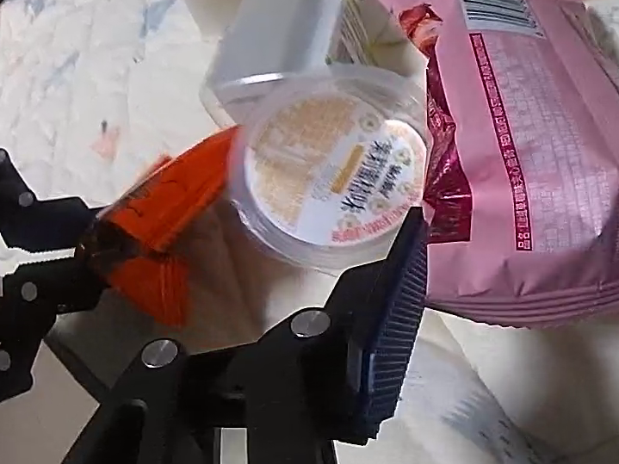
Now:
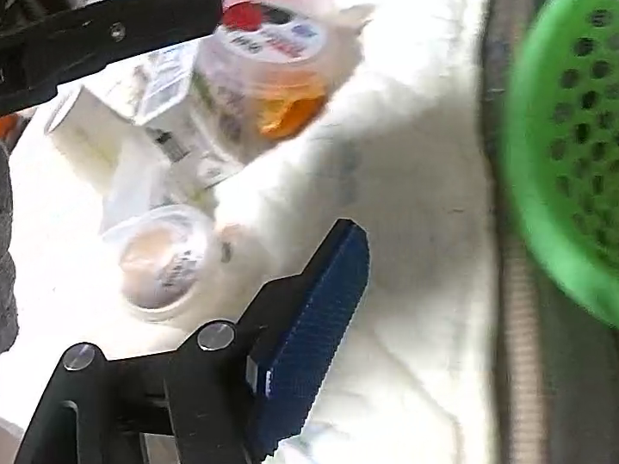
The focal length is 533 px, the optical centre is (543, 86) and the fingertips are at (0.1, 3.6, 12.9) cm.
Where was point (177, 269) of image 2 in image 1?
[368, 178]
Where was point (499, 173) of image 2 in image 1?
out of view
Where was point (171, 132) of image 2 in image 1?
out of view
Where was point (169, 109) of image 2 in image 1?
out of view
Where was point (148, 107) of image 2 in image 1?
out of view
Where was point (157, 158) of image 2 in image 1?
out of view
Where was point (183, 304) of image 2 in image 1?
[376, 241]
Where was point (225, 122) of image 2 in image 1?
out of view
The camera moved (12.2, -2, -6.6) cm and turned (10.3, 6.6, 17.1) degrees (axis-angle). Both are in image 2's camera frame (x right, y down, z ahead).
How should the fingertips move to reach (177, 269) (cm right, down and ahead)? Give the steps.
Same point in image 1: (368, 178)
Lens distortion: too large to triangulate
Estimated depth ~ 19.8 cm
Right of the camera ~ -17.4 cm
Down from the camera ~ 8.7 cm
From the fingertips = (right, down, depth) - fingertips = (-17.4, 8.7, 19.8) - (0.1, 3.6, 12.9) = (-17.5, 5.1, 6.9) cm
Is that point where the fingertips would close? no
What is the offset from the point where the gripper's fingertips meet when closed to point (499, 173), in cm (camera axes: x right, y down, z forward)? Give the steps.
Same point in image 1: out of view, so can't triangulate
Estimated depth ~ 23.5 cm
Right of the camera = (x - centre x) * depth / focal length = (499 - 543) * 23.5 / 533 = -1.9 cm
Down from the camera = (y - centre y) * depth / focal length = (173 - 86) * 23.5 / 533 = 3.8 cm
From the fingertips = (right, down, depth) - fingertips = (-1.9, 3.8, 23.5) - (0.1, 3.6, 12.9) = (-2.0, 0.2, 10.6) cm
Is that point where the fingertips would close? no
